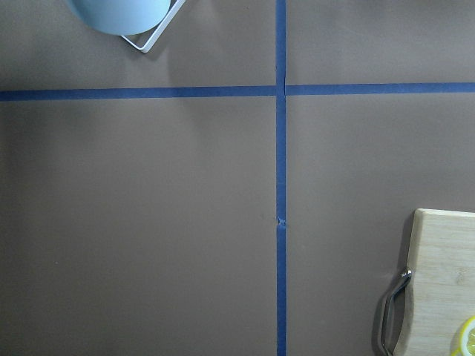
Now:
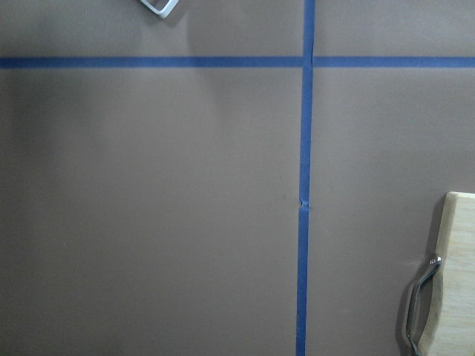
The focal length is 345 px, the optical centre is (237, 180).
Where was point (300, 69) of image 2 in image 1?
[274, 97]
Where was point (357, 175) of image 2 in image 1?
[330, 194]
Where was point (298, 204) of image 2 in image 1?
[276, 222]
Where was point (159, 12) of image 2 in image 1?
[141, 48]
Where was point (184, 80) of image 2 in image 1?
[166, 109]
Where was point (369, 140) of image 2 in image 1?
[340, 162]
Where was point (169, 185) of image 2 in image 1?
[154, 207]
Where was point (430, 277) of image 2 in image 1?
[402, 289]
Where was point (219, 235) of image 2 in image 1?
[202, 253]
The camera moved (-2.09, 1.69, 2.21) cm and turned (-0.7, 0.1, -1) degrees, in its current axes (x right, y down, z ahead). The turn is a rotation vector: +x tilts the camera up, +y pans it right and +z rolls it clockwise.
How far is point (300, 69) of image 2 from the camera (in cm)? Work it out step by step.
In image 1: (274, 97)
Lens distortion: small
Corrected for the turn = (274, 97) rotated by (0.7, -0.1, 1) degrees = (275, 93)
Shift in x = 275 - 300 = -25 px
Pixels from centre = 275 - 237 = 38 px
Depth = (focal length * move right - pixels from centre * move ahead) / shift = (345 * (-2.09) - 38 * 2.21) / (-25) = (-721.05 - 83.98) / (-25) = -805.03 / (-25) = 32.2 cm
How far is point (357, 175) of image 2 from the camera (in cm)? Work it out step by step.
In image 1: (330, 194)
Lens distortion: small
Corrected for the turn = (330, 194) rotated by (0.7, -0.1, 1) degrees = (329, 191)
Shift in x = 329 - 357 = -28 px
Pixels from centre = 329 - 237 = 92 px
Depth = (focal length * move right - pixels from centre * move ahead) / shift = (345 * (-2.09) - 92 * 2.21) / (-28) = (-721.05 - 203.32) / (-28) = -924.37 / (-28) = 33.0 cm
